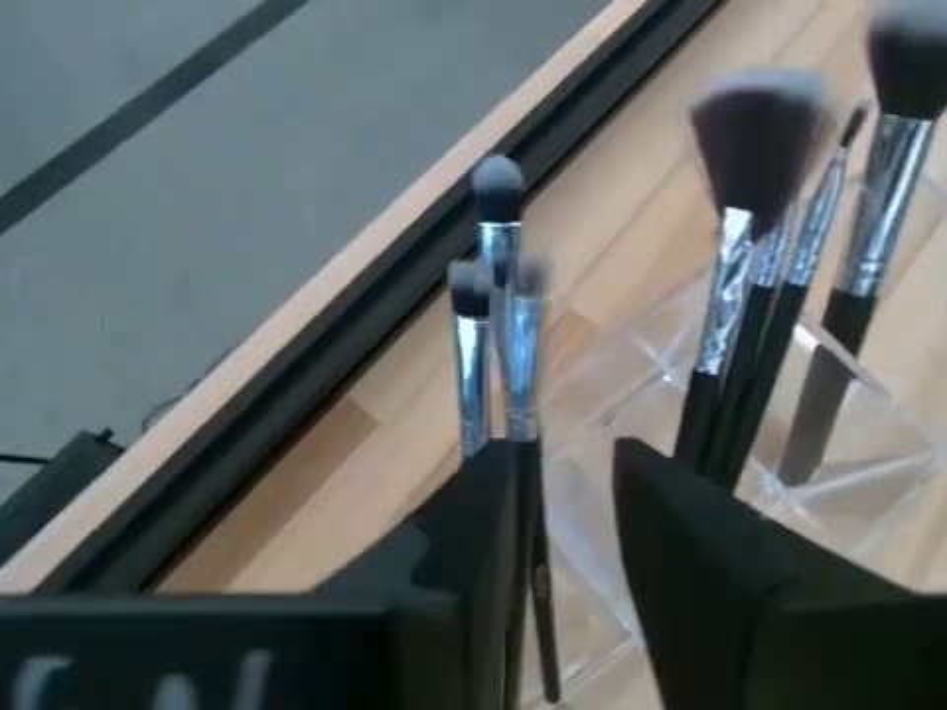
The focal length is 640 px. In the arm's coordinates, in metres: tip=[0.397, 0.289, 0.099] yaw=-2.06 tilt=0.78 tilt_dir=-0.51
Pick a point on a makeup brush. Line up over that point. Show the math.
Makeup brush: at (936, 38)
Spot straight below the gripper: (536, 557)
Error right in the image: about 0.083 m
Error up in the image: about 0.094 m
Image right, in the arm's axes = (cos(yaw), sin(yaw)) = (cos(-2.06), sin(-2.06)) = (-0.470, -0.883)
Image up, in the arm's axes = (-sin(yaw), cos(yaw)) = (0.883, -0.470)
Move = error right * image right + error up * image up = 0.083 * (-0.470, -0.883) + 0.094 * (0.883, -0.470) = (0.044, -0.117) m
Target = tip + move = (0.397, 0.289) + (0.044, -0.117) = (0.441, 0.172) m
Length of the move = sqrt(0.044^2 + (-0.117)^2) = 0.125 m
Lined up before moving (within 0.02 m)? 0.125 >= 0.02, so no
